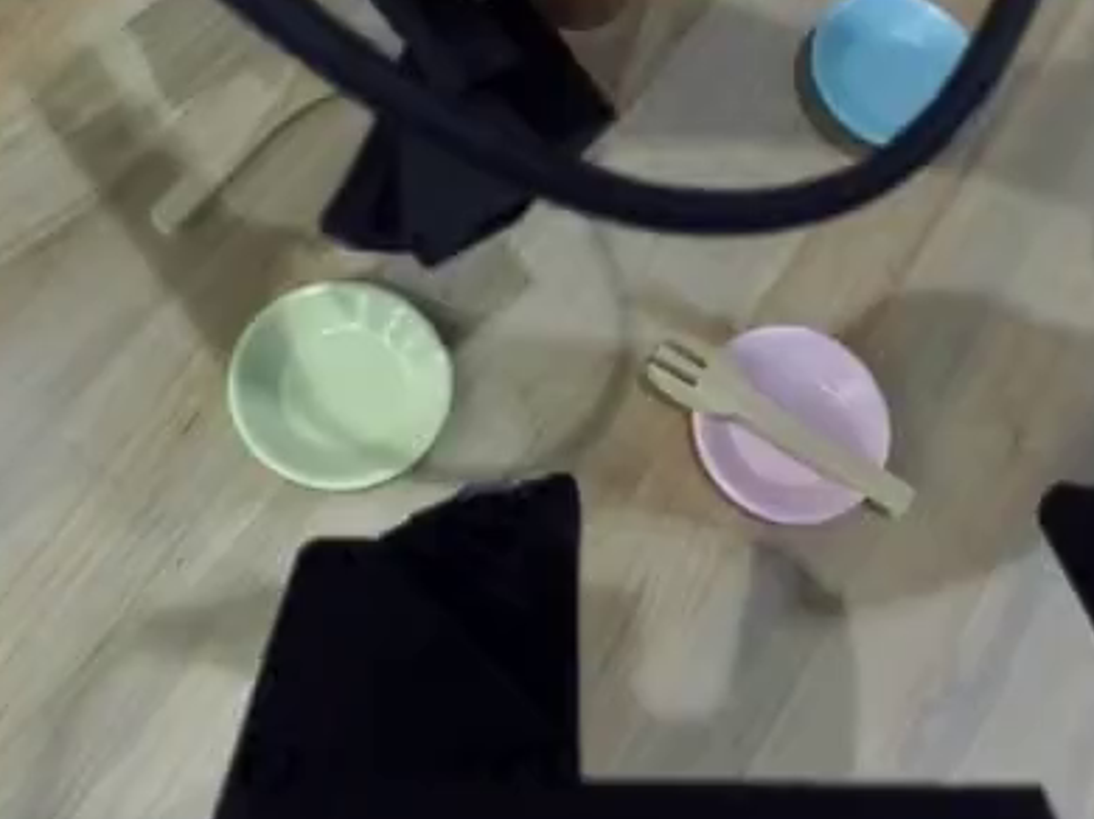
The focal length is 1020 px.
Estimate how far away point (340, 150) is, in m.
0.41
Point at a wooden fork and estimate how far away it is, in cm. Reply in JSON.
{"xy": [694, 371], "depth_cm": 38.7}
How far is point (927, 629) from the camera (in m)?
0.39
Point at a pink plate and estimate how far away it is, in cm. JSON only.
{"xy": [800, 366], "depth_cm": 40.5}
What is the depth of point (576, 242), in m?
0.41
